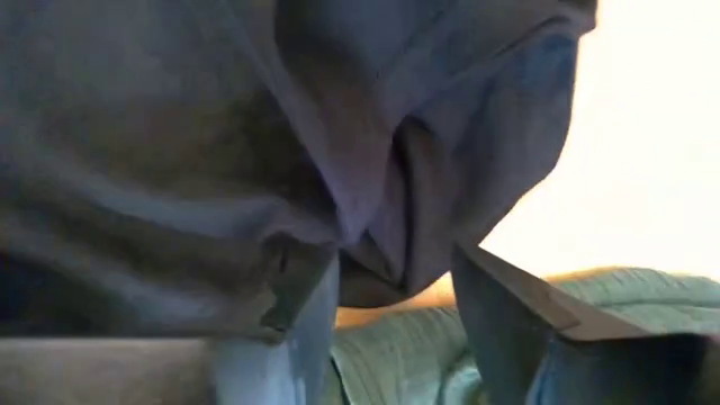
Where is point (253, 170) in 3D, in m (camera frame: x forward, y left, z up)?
(0.129, 0.037, 0.012)

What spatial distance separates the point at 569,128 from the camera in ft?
0.579

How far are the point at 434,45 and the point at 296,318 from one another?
110mm

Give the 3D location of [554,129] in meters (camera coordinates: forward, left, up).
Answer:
(0.156, -0.084, 0.032)

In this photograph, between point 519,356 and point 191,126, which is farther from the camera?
point 191,126

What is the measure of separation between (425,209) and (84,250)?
11.9 cm

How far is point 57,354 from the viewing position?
0.114 ft

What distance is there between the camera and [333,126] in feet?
0.413

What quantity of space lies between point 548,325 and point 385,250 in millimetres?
80

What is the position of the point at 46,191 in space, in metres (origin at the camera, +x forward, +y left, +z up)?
(0.116, 0.100, 0.004)

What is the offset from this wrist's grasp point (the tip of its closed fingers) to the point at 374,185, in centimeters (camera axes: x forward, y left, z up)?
(2.3, 0.5, 2.5)

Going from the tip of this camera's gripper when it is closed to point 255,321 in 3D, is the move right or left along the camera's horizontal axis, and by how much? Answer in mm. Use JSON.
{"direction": "left", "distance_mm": 28}

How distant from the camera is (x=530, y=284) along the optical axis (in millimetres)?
76

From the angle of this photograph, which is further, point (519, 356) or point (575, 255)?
point (575, 255)

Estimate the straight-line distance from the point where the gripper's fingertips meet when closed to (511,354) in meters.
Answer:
0.043

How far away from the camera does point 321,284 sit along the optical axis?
8.0 cm

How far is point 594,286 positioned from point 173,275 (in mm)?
200

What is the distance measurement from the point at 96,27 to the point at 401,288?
135 mm

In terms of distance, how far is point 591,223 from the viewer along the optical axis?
187 millimetres

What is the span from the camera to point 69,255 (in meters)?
0.118

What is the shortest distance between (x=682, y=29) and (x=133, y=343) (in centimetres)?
26.4

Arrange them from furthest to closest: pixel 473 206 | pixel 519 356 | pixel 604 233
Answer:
pixel 604 233 → pixel 473 206 → pixel 519 356

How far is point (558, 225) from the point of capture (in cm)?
18.3

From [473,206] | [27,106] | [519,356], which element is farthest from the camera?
[473,206]

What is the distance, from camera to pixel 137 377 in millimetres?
35

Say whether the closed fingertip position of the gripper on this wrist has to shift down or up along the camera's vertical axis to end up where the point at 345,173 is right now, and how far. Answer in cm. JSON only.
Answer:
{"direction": "up", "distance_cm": 2.9}

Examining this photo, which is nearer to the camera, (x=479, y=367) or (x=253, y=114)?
(x=479, y=367)
